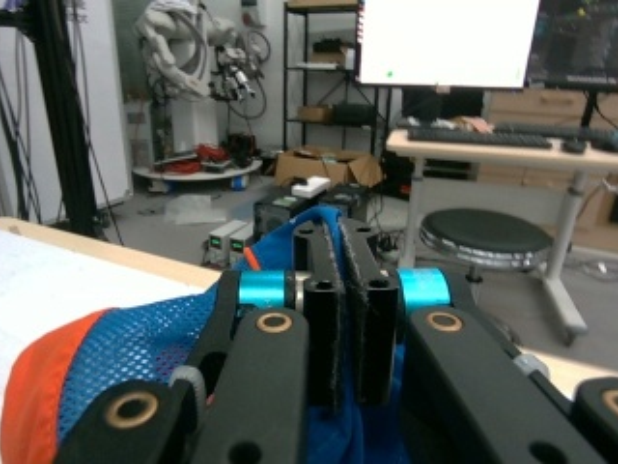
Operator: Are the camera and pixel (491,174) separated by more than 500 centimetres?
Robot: no
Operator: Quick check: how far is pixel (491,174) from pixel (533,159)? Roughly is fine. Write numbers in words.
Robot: eighty centimetres
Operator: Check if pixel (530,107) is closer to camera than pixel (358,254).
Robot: no
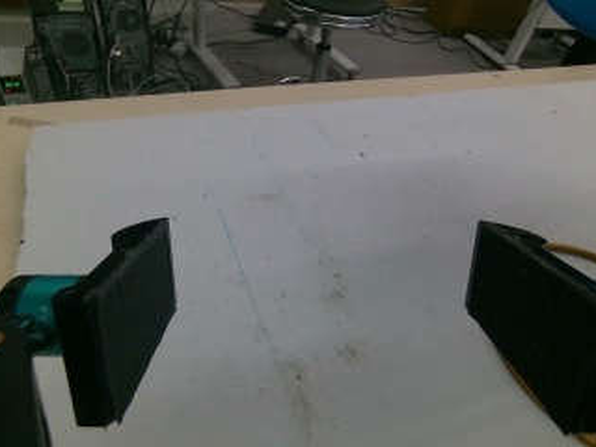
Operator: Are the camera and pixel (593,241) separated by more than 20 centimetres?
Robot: yes
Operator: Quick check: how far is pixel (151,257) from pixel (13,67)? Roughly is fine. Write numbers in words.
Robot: one hundred seventy-three centimetres
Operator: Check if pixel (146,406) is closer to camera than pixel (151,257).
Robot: no
